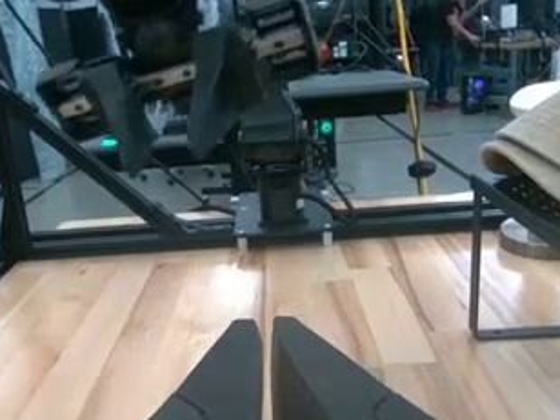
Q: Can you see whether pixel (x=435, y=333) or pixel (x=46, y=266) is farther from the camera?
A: pixel (x=46, y=266)
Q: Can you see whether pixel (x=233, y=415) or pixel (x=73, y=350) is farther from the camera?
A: pixel (x=73, y=350)
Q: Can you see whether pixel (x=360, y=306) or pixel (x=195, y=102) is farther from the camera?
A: pixel (x=360, y=306)
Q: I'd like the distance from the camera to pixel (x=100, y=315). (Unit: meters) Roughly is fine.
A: 0.59
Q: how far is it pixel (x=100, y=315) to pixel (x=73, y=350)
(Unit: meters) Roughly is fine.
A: 0.07
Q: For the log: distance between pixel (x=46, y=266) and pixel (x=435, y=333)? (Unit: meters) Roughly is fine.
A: 0.49
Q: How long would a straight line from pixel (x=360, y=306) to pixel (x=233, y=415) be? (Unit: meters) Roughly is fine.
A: 0.52
